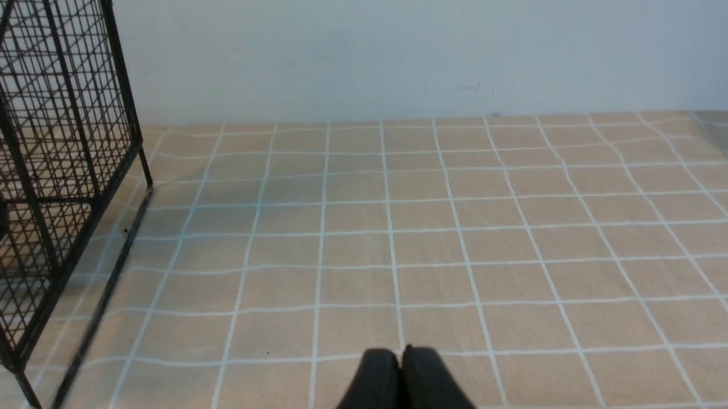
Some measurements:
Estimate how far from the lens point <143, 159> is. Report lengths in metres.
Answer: ~0.516 m
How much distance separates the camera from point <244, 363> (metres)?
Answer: ~0.343 m
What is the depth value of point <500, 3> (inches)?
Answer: ~21.6 in
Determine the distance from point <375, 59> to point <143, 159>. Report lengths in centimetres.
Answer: ~21.9 cm
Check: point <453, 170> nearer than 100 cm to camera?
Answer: yes
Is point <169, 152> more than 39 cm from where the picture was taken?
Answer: yes
